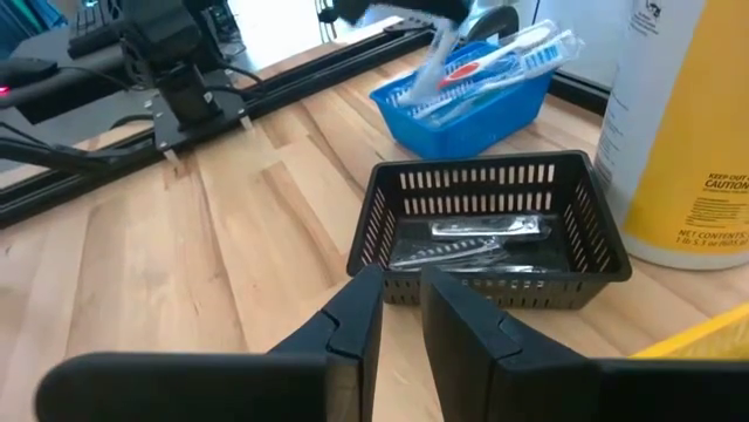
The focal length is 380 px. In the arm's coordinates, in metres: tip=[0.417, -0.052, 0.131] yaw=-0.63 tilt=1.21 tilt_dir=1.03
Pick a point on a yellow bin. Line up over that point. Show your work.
Yellow bin: at (716, 340)
Spot straight below the gripper: below the picture
Error right in the picture ≈ 0.124 m
Error up in the picture ≈ 0.018 m
Picture right, in the arm's axes = (cos(yaw), sin(yaw)) = (cos(-0.63), sin(-0.63)) = (0.808, -0.589)
Picture up, in the arm's axes = (-sin(yaw), cos(yaw)) = (0.589, 0.808)
Move = error right × picture right + error up × picture up = 0.124 × (0.808, -0.589) + 0.018 × (0.589, 0.808) = (0.111, -0.058) m
New position = tip + move = (0.417, -0.052) + (0.111, -0.058) = (0.528, -0.110) m
Length of the move = √(0.111² + (-0.058)²) = 0.125 m
Lined up already (within 0.02 m)? 0.125 ≥ 0.02, so no
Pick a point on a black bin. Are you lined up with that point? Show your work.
Black bin: at (544, 183)
Spot straight below the gripper: below the picture
Error right in the picture ≈ 0.097 m
Error up in the picture ≈ 0.157 m
Picture right, in the arm's axes = (cos(yaw), sin(yaw)) = (cos(-0.63), sin(-0.63)) = (0.808, -0.589)
Picture up, in the arm's axes = (-sin(yaw), cos(yaw)) = (0.589, 0.808)
Move = error right × picture right + error up × picture up = 0.097 × (0.808, -0.589) + 0.157 × (0.589, 0.808) = (0.171, 0.070) m
New position = tip + move = (0.417, -0.052) + (0.171, 0.070) = (0.588, 0.018) m
Length of the move = √(0.171² + 0.070²) = 0.185 m
Lined up (within 0.02 m)? 0.185 ≥ 0.02, so no
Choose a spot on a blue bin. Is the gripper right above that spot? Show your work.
Blue bin: at (495, 118)
Spot straight below the gripper: below the picture
Error right in the picture ≈ 0.086 m
Error up in the picture ≈ 0.263 m
Picture right, in the arm's axes = (cos(yaw), sin(yaw)) = (cos(-0.63), sin(-0.63)) = (0.808, -0.589)
Picture up, in the arm's axes = (-sin(yaw), cos(yaw)) = (0.589, 0.808)
Move = error right × picture right + error up × picture up = 0.086 × (0.808, -0.589) + 0.263 × (0.589, 0.808) = (0.224, 0.162) m
New position = tip + move = (0.417, -0.052) + (0.224, 0.162) = (0.641, 0.110) m
Length of the move = √(0.224² + 0.162²) = 0.276 m
Lined up (within 0.02 m)? 0.276 ≥ 0.02, so no
